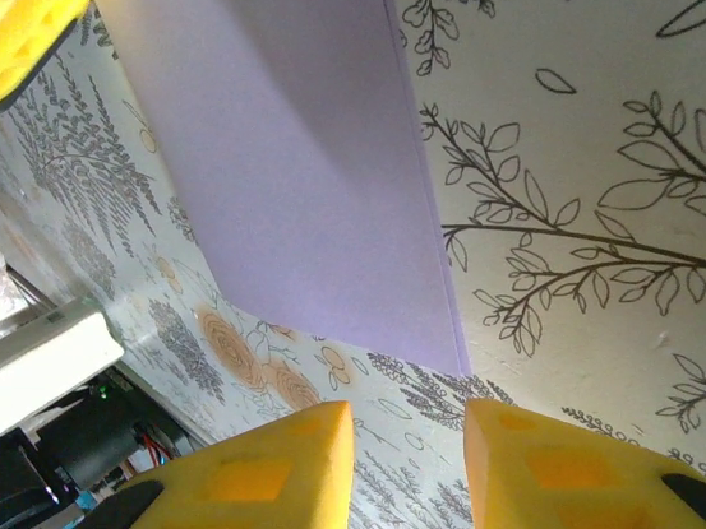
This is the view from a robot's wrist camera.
pre-approach end effector alignment for the lilac paper at column 255, row 35 - 3.0 centimeters left / 6.6 centimeters up
end effector to the lilac paper at column 255, row 35 axial - 3.5 centimeters
